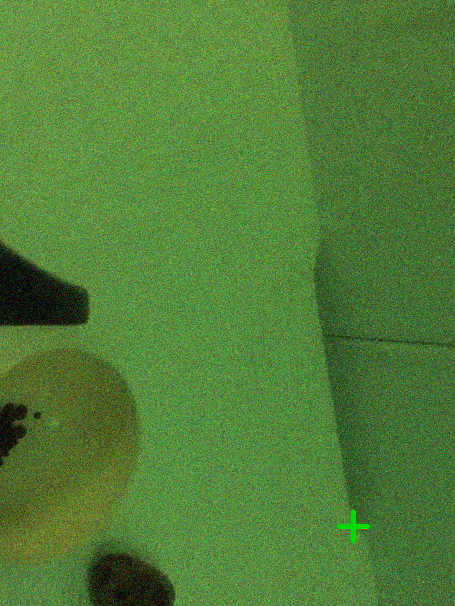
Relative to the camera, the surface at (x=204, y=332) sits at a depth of 26 inches.
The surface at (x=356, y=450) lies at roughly 35 inches from the camera.
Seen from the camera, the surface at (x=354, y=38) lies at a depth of 28 inches.
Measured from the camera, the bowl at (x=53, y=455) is 21 inches away.
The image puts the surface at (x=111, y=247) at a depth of 23 inches.
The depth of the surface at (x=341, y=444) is 35 inches.
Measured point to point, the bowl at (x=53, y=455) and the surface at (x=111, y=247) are 7 inches apart.
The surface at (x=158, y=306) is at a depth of 24 inches.
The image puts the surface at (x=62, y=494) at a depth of 20 inches.
